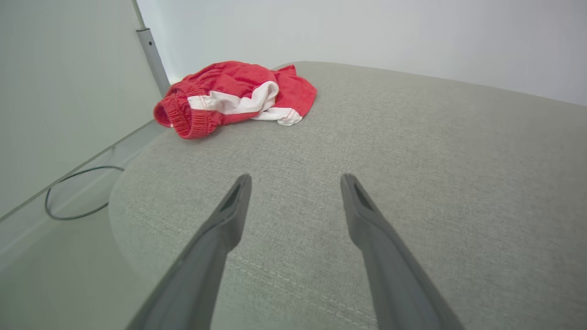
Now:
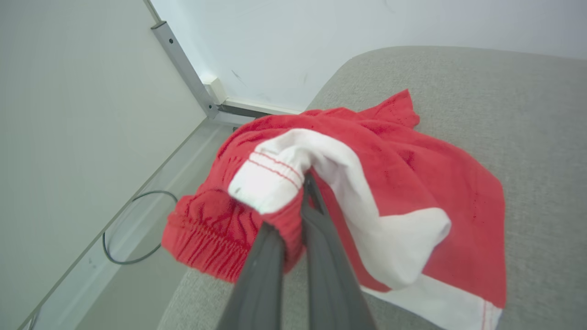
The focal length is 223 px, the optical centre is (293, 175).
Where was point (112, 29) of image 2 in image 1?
[105, 23]
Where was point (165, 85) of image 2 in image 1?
[137, 75]
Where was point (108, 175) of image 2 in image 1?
[70, 135]
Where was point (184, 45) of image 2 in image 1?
[160, 49]
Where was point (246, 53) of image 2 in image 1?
[209, 63]
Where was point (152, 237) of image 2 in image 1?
[97, 202]
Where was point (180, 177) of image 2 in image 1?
[133, 158]
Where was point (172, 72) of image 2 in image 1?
[145, 67]
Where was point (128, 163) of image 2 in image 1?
[90, 129]
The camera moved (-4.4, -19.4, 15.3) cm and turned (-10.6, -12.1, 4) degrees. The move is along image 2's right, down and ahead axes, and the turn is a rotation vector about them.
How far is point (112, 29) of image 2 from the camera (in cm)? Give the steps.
Same point in image 1: (105, 23)
Lens distortion: too large to triangulate
Depth ≈ 46.6 cm
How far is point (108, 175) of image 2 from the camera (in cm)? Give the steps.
Same point in image 1: (70, 135)
Lens distortion: too large to triangulate
Depth ≈ 53.9 cm
